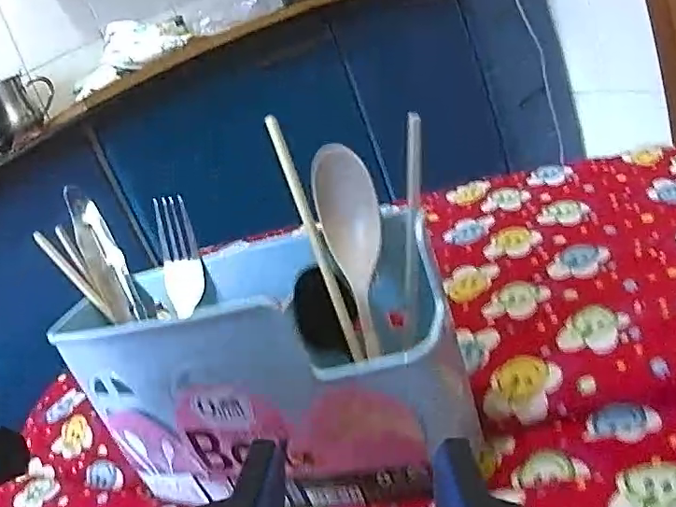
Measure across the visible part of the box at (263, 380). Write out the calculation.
True span ≈ 12.7 cm
Opposite edges: (229, 246), (295, 502)
Apparent span = √((295 - 229)² + (502 - 246)²) = 264 px
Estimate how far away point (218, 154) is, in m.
0.856
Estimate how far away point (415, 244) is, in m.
0.237
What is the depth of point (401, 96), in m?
1.073
